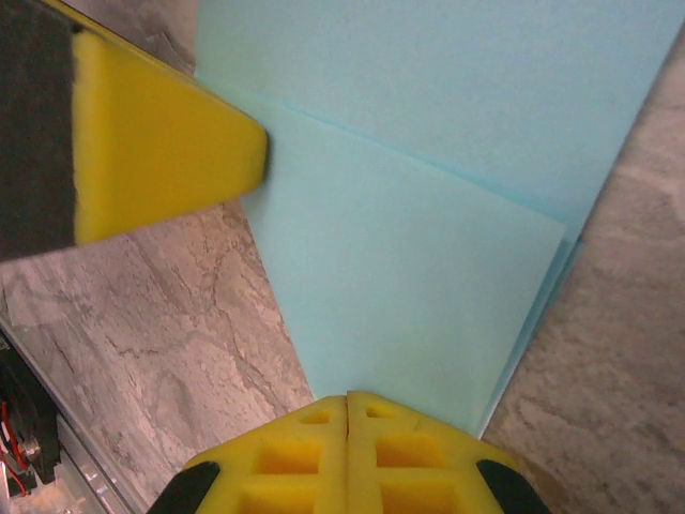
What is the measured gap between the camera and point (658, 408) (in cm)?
5.8

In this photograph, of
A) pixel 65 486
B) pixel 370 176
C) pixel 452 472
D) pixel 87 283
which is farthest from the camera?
pixel 65 486

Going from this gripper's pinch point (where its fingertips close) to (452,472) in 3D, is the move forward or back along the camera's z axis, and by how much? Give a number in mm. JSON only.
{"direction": "back", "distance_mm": 33}

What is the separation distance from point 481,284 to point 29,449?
34.7 cm

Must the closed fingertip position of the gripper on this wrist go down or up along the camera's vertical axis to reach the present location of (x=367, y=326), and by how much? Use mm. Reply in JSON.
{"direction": "up", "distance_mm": 21}

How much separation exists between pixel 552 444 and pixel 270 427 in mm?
48

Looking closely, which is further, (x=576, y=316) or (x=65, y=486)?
(x=65, y=486)

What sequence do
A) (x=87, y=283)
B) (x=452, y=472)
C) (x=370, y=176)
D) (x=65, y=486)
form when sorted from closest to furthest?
(x=452, y=472), (x=370, y=176), (x=87, y=283), (x=65, y=486)

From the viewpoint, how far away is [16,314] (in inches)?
11.13

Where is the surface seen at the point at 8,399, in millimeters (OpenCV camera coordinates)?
(-250, 106, 308)

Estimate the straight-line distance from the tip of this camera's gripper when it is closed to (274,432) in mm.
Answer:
24

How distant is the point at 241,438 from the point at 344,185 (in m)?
0.051

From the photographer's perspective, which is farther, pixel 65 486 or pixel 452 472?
pixel 65 486

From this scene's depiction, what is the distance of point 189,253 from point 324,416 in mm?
71

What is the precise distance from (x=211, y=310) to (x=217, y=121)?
0.206 ft

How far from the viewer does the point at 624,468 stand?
62 millimetres

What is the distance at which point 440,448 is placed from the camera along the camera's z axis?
0.069 m

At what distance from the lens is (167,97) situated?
0.074 metres

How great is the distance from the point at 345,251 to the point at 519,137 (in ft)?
0.133

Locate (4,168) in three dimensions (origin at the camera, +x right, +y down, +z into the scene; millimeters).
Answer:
(-55, -14, 67)

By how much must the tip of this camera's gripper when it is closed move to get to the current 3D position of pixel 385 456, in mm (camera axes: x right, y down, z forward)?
(6, -1, -22)

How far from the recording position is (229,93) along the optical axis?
0.334ft

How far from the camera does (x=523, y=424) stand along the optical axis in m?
0.071

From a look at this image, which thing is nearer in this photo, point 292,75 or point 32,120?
point 32,120

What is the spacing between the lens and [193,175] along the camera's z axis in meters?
0.082

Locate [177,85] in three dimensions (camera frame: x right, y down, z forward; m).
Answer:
(-0.030, -0.031, 0.075)

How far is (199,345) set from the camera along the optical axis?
0.440ft
